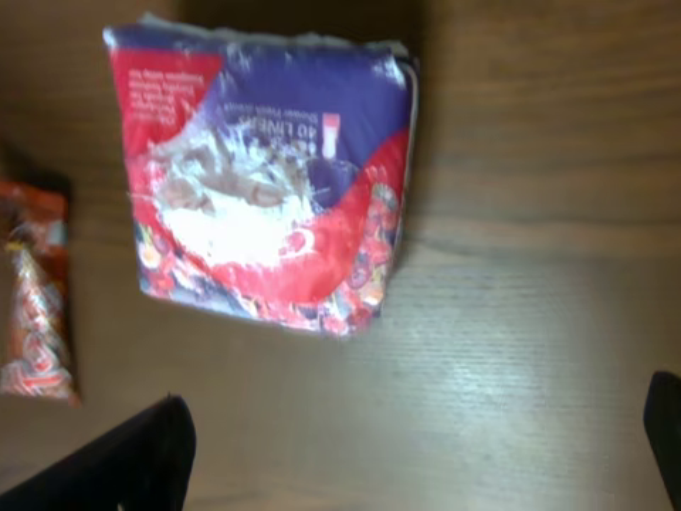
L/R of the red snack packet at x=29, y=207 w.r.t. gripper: Left.
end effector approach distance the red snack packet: 19 cm.
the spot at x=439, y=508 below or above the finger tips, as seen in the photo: Below.
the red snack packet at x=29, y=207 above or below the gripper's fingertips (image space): Above.
